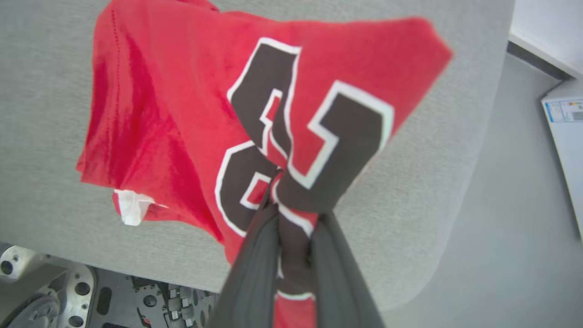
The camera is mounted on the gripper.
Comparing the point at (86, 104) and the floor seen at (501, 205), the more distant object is the floor seen at (501, 205).
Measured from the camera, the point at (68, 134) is 16.7 centimetres away.
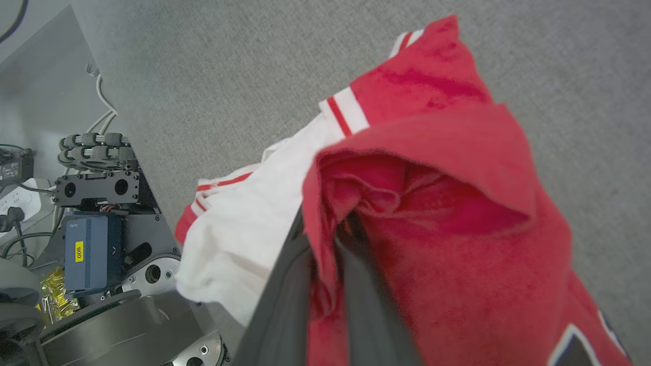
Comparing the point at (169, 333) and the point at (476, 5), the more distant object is the point at (169, 333).
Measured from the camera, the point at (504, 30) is 13.9 centimetres away.
